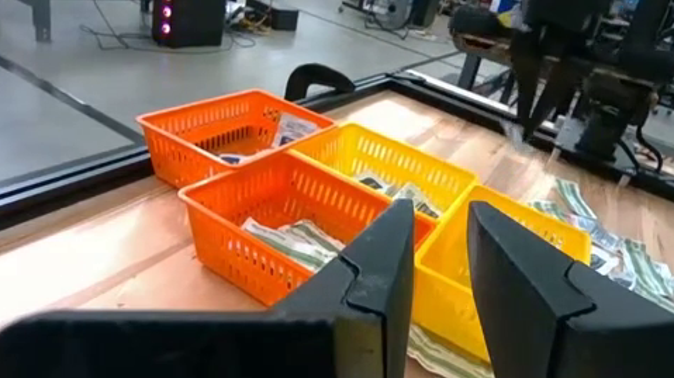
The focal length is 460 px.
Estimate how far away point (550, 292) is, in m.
0.064
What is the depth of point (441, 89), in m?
0.798
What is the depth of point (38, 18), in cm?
248.9
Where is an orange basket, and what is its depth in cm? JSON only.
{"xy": [227, 124], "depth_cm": 47.4}
